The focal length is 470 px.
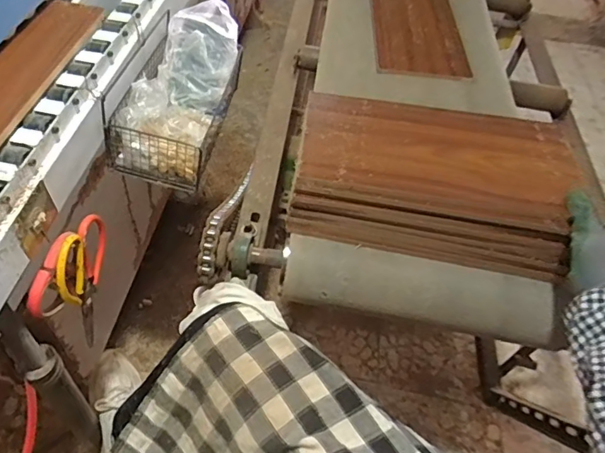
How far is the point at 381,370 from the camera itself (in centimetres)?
139.4

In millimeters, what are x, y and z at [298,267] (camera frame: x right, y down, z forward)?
(-9, 56, 697)

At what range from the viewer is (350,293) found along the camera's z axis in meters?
0.700

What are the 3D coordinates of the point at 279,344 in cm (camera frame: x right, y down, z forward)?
(-2.8, 13.0, 55.4)

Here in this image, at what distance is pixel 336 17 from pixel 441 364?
3.245 ft

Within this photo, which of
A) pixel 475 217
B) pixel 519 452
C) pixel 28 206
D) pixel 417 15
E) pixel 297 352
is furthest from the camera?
pixel 519 452

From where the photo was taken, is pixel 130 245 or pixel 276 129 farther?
pixel 130 245

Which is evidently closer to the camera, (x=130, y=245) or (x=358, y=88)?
(x=358, y=88)

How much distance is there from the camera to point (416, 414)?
1354mm

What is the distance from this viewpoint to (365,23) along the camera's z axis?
1138mm

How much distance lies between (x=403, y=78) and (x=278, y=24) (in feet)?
5.318

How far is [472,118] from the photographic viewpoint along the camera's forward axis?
77.2 cm

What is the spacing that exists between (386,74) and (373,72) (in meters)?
0.033

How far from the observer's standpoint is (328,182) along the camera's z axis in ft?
2.093

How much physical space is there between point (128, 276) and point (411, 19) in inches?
37.79

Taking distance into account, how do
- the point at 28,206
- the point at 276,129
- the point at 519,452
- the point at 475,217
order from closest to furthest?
1. the point at 28,206
2. the point at 475,217
3. the point at 276,129
4. the point at 519,452

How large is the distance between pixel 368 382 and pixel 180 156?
0.965 meters

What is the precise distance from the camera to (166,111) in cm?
69.0

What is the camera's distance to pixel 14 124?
0.474 metres

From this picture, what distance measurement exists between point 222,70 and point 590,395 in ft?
1.967

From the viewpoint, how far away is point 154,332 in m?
1.364

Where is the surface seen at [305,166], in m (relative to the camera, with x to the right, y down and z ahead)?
(0.003, -0.085, 0.648)

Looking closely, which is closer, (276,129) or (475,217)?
(475,217)
